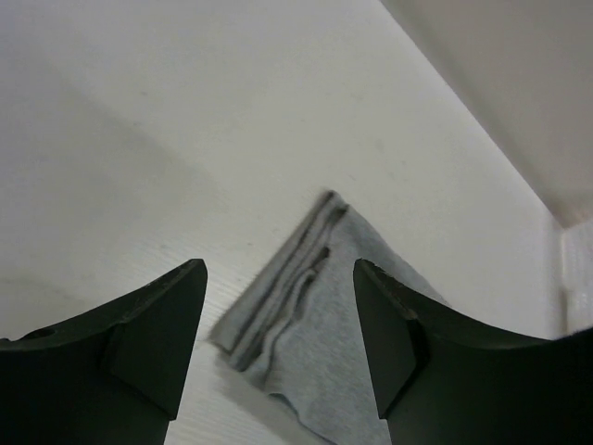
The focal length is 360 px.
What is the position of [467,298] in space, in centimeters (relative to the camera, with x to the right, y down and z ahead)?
(22.6, 8.9, 45.6)

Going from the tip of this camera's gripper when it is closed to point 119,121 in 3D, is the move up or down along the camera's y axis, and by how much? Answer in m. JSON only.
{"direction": "up", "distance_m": 0.088}

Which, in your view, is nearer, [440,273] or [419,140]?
[440,273]

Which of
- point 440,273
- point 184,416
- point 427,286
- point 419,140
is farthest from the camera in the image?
point 419,140

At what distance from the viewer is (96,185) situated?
226 mm

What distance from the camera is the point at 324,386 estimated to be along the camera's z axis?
0.30 metres

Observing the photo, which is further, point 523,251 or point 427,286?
point 523,251

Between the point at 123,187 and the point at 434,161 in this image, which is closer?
the point at 123,187

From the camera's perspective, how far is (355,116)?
15.51 inches

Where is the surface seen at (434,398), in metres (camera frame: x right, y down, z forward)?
(0.027, 0.032, 0.068)

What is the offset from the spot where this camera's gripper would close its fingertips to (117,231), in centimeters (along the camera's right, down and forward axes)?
(-10.4, -1.4, 7.8)

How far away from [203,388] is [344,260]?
163mm

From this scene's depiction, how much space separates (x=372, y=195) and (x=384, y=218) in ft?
0.09

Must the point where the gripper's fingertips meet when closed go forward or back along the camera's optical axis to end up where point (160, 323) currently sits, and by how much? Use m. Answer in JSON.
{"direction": "back", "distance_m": 0.048}

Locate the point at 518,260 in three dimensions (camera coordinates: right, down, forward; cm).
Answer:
(36.5, 5.2, 57.1)

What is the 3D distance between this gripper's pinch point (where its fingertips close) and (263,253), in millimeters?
140

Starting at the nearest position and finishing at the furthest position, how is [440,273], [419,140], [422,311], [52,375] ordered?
1. [52,375]
2. [422,311]
3. [440,273]
4. [419,140]

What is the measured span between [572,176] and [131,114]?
74.5 cm

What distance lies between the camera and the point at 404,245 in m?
0.40

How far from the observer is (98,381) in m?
0.07

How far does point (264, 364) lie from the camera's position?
26.2 centimetres

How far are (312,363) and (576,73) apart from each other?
546mm

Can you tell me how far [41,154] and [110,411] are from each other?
193 millimetres

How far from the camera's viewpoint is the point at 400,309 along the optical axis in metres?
0.09

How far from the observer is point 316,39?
1.251ft

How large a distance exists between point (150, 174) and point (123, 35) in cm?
10.4

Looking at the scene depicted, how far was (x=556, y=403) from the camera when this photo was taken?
41 mm
